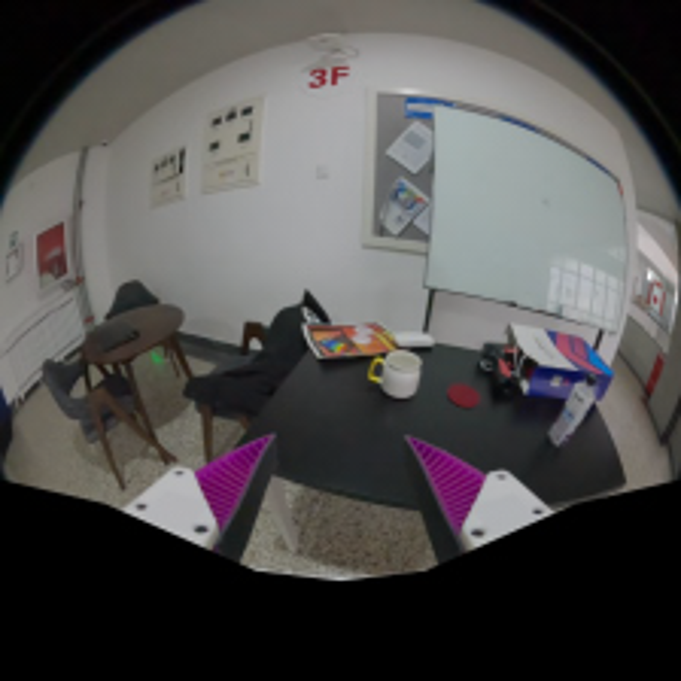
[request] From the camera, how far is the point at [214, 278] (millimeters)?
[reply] about 1916 millimeters
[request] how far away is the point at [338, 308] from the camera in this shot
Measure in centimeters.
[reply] about 174.2 centimeters
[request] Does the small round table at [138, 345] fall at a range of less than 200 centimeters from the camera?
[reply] yep
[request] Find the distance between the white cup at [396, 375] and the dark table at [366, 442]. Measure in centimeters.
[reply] about 16.7 centimeters
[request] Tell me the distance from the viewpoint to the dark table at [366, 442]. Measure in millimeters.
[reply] about 494 millimeters
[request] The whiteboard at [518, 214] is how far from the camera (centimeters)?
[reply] about 84.8 centimeters
